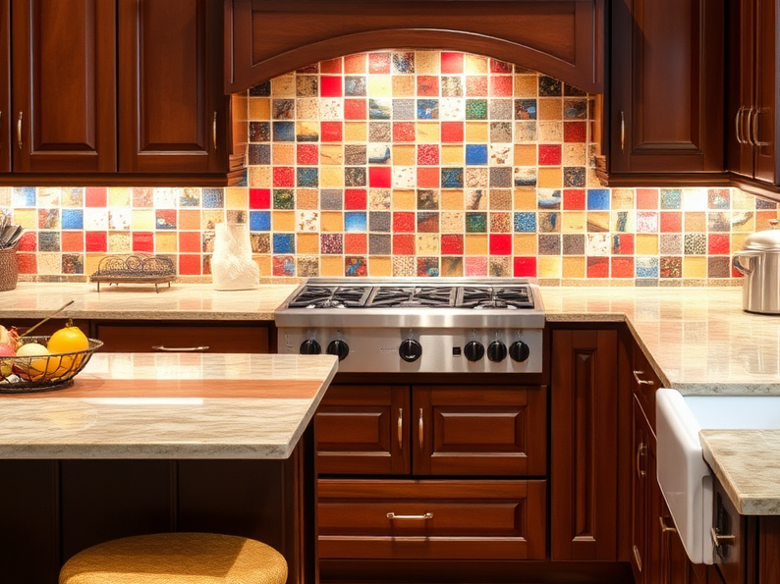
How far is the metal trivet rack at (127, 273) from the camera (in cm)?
469.1
